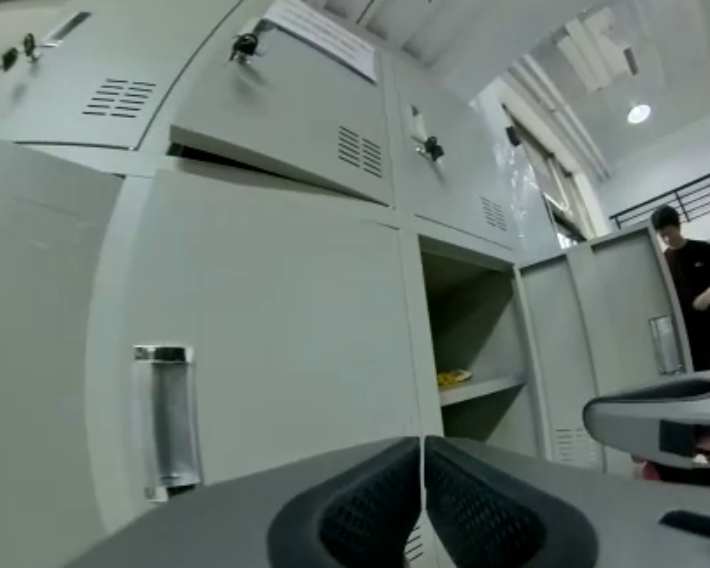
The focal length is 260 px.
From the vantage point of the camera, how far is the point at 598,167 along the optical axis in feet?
14.849

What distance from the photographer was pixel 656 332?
234 millimetres

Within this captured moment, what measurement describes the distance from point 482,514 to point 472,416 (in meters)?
0.577

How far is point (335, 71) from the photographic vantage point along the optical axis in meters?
0.371

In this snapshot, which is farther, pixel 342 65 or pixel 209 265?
pixel 342 65

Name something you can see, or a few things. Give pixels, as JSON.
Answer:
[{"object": "person", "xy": [700, 284]}]

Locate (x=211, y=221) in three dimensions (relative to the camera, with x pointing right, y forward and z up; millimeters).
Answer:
(-128, 233, 55)

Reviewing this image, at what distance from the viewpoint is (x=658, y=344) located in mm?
228

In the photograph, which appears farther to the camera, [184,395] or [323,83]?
[323,83]

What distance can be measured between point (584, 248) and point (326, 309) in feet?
1.411

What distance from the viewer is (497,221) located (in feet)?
1.528

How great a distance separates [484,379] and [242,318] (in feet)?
1.753

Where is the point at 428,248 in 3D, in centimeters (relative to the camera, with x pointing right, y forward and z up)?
(10.4, 37.2, 5.3)

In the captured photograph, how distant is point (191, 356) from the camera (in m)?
0.192

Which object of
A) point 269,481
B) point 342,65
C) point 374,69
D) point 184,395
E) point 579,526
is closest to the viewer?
point 579,526

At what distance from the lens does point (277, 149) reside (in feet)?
0.879

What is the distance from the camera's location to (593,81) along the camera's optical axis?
9.788 ft

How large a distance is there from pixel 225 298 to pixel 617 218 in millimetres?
7643
